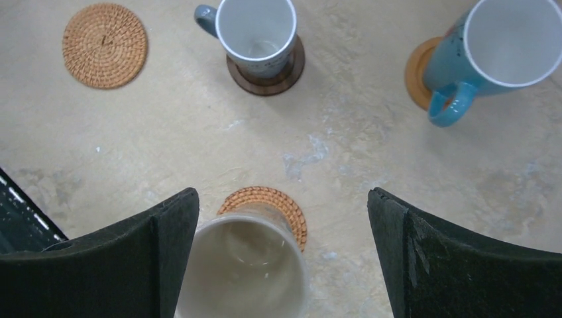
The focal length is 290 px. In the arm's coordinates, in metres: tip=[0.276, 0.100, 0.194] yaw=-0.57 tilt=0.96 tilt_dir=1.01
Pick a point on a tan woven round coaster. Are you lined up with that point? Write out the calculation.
Tan woven round coaster: pixel (104, 39)
Where the gripper would land, going straight down: (286, 186)
Error right in the picture ~ -0.210 m
Error up in the picture ~ 0.170 m
Picture right, in the arm's axes = (cos(yaw), sin(yaw)) = (cos(-0.57), sin(-0.57)) = (0.842, -0.540)
Picture up, in the arm's axes = (-sin(yaw), cos(yaw)) = (0.540, 0.842)
Move = error right * picture right + error up * picture up = -0.210 * (0.842, -0.540) + 0.170 * (0.540, 0.842) = (-0.085, 0.257) m
Target = tip + move = (0.276, 0.100) + (-0.085, 0.257) = (0.191, 0.357) m
Length of the move = sqrt((-0.085)**2 + 0.257**2) = 0.271 m
Lined up (within 0.02 m)? 0.271 >= 0.02, so no
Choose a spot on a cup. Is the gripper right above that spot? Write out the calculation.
Cup: pixel (498, 51)
Where the gripper would land, going straight down: (286, 186)
Error right in the picture ~ 0.198 m
Error up in the picture ~ 0.127 m
Picture right, in the arm's axes = (cos(yaw), sin(yaw)) = (cos(-0.57), sin(-0.57)) = (0.842, -0.540)
Picture up, in the arm's axes = (-sin(yaw), cos(yaw)) = (0.540, 0.842)
Move = error right * picture right + error up * picture up = 0.198 * (0.842, -0.540) + 0.127 * (0.540, 0.842) = (0.235, 0.000) m
Target = tip + move = (0.276, 0.100) + (0.235, 0.000) = (0.511, 0.100) m
Length of the move = sqrt(0.235**2 + 0.000**2) = 0.235 m
Lined up (within 0.02 m)? 0.235 >= 0.02, so no
